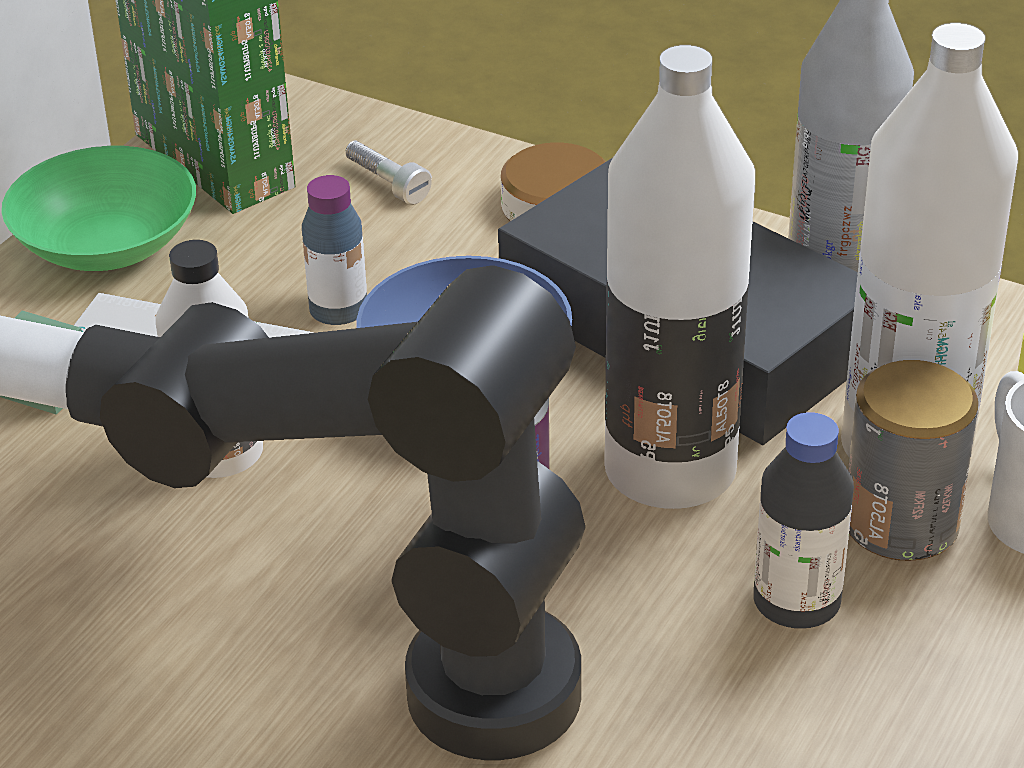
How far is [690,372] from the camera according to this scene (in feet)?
4.435

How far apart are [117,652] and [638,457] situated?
35.0 centimetres

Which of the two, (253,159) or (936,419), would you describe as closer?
(936,419)

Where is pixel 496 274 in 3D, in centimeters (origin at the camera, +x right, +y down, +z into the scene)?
(-0.8, -5.7, 114.6)

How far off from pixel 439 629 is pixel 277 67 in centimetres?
58.8

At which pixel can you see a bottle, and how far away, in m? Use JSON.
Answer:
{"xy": [333, 252], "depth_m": 1.541}

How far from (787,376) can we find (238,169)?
47.7 centimetres

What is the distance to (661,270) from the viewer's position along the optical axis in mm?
1305

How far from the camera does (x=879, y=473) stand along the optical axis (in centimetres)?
134.1

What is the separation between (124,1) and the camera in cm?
169.1

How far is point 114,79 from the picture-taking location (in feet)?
11.367

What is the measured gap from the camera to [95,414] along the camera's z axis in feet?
4.341

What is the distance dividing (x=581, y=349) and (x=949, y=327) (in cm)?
29.8

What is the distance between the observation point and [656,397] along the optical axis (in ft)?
4.484

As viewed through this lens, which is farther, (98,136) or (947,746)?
(98,136)

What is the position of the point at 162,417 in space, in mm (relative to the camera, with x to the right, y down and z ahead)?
(-206, 20, 1289)

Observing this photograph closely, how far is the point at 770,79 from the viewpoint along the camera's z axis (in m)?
3.431

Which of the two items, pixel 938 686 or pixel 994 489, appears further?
pixel 994 489
